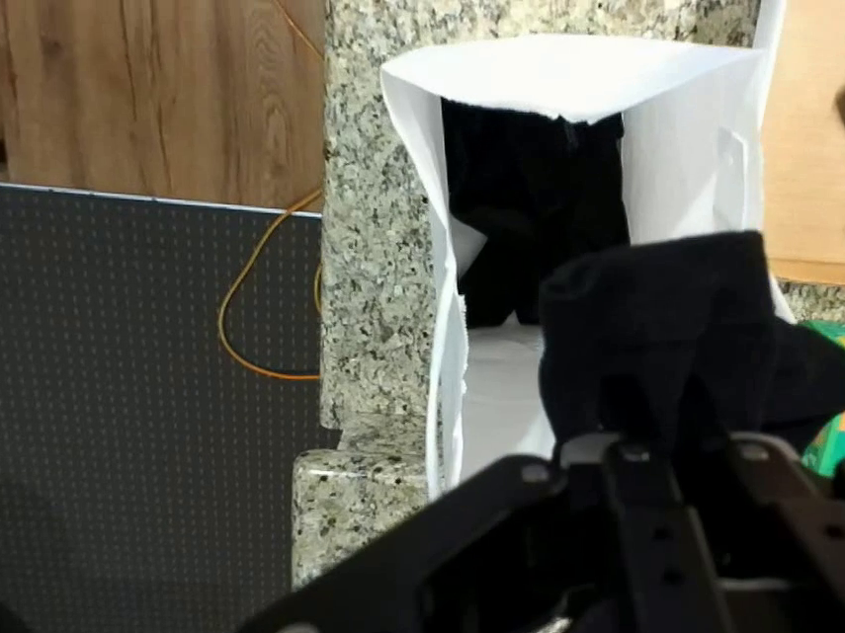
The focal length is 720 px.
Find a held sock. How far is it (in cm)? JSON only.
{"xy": [661, 326], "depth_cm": 14.3}
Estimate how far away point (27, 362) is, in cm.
149.6
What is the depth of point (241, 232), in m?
1.43
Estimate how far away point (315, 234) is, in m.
1.44
